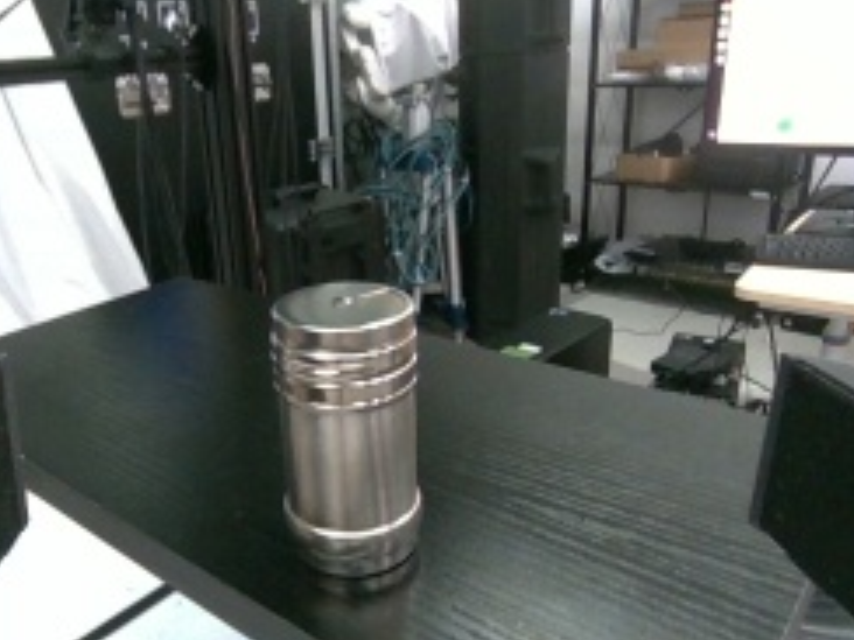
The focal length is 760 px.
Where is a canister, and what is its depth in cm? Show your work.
Pixel: (348, 435)
Opposite edges: (342, 281), (350, 589)
Span in pixels = √((350 - 342)² + (589 - 281)²) = 308 px
Real span ≈ 9.1 cm
Distance = focal length × real span / span in pixels = 760 × 9.1 / 308 = 22.5 cm
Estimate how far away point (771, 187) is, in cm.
253.6
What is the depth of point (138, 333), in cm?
43.3
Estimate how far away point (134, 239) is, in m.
2.159
